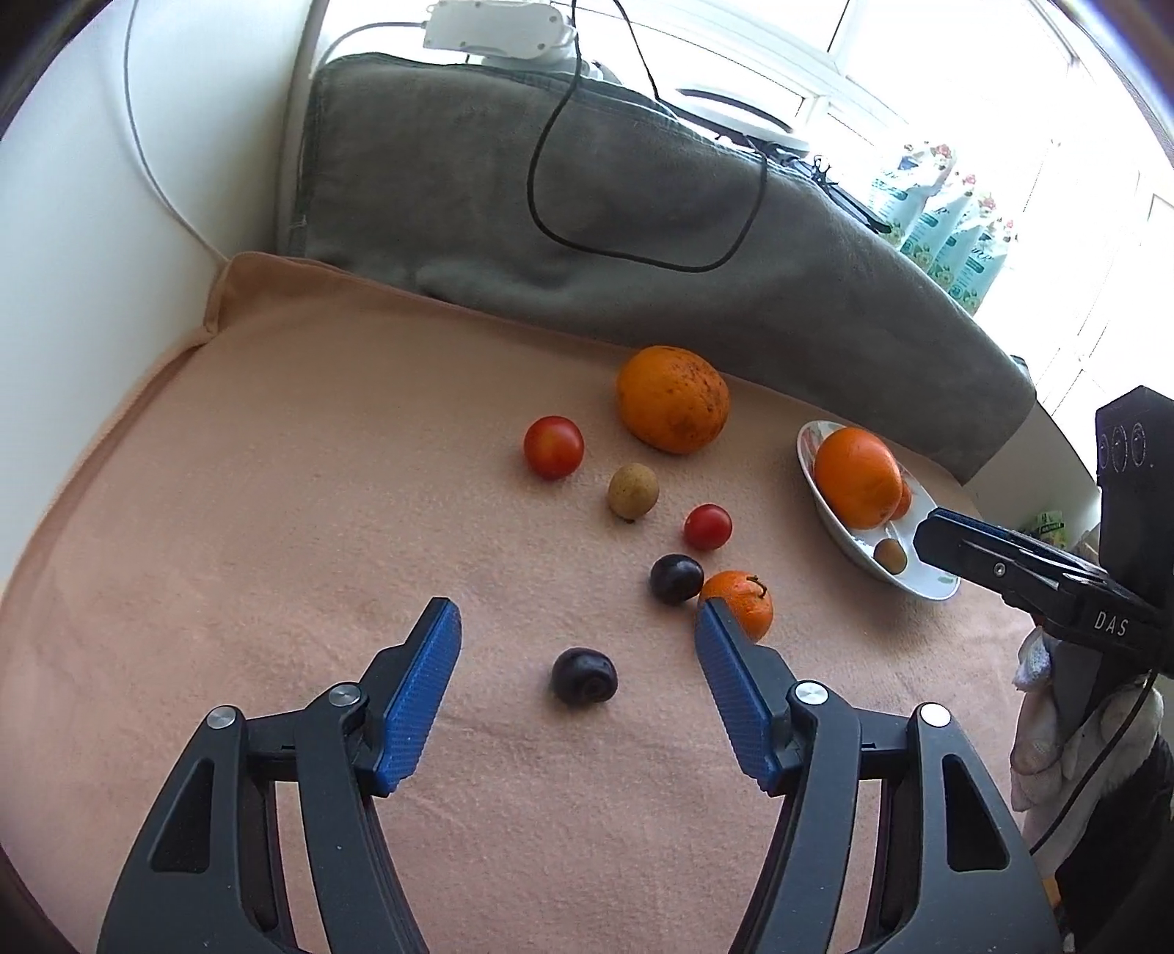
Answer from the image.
- Is the red tomato at x=552, y=445 more than 6.5 centimetres wide, edge to edge?
(A) Yes
(B) No
- B
- Judging from the image, how far is the grey towel-covered backrest at x=413, y=153 from the red tomato at x=552, y=445?
(A) 23.5 centimetres
(B) 45.2 centimetres
- A
- How far away from the viewer does the grey towel-covered backrest sit?
(A) 23.4 centimetres
(B) 51.4 centimetres
- A
